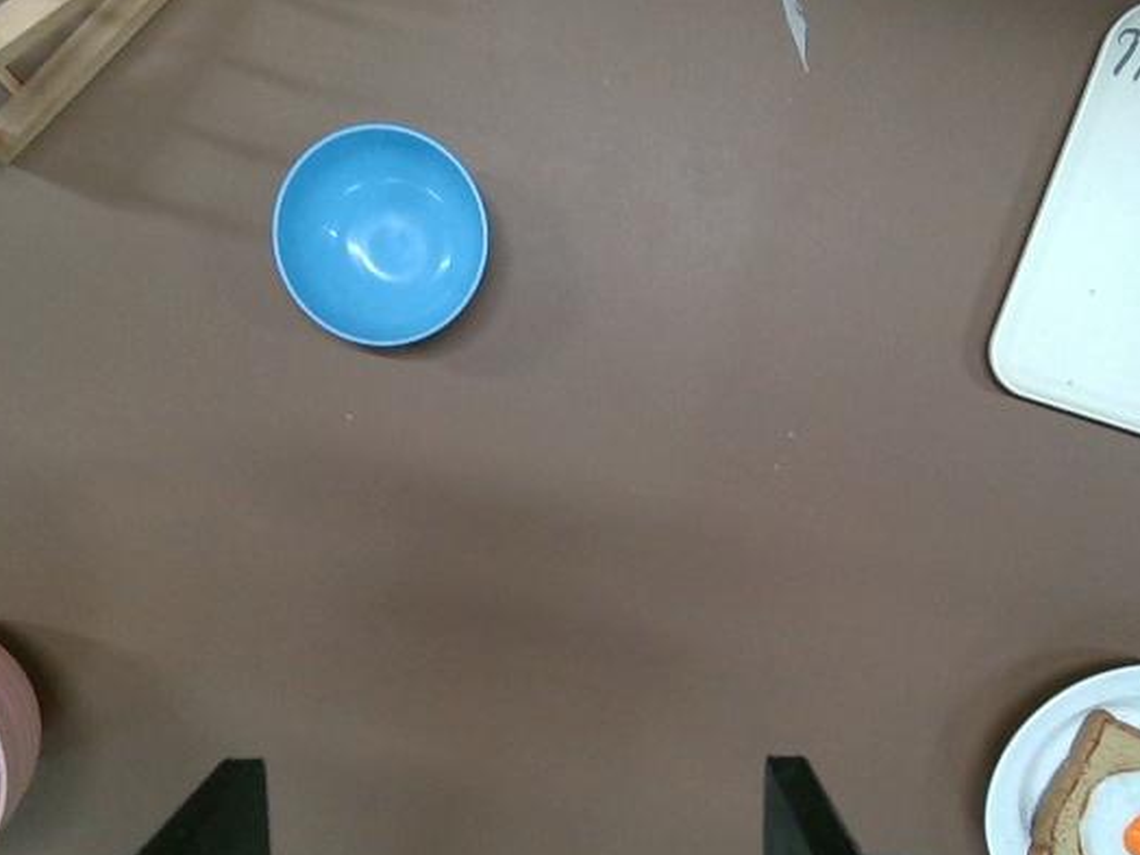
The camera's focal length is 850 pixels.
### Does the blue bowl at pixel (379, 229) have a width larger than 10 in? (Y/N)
N

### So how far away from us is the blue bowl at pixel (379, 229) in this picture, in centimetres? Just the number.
55.4

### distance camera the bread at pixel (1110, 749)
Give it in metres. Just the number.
0.574

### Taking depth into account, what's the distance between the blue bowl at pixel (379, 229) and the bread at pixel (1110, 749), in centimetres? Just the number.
60.9

